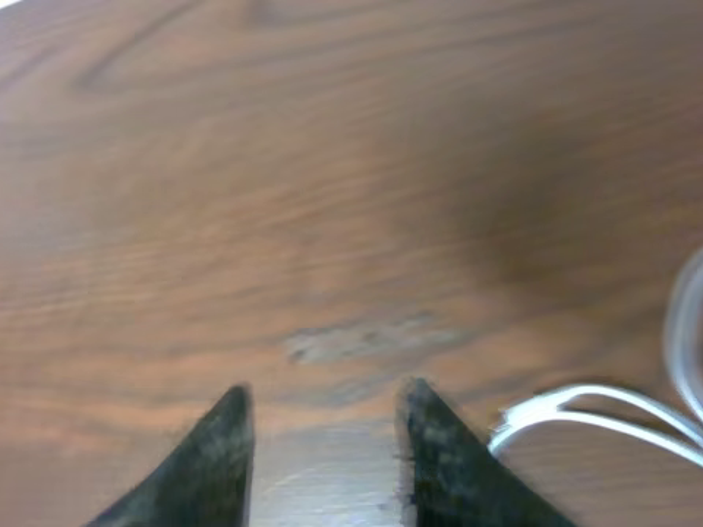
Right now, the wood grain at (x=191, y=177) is 223 mm from the gripper tips.
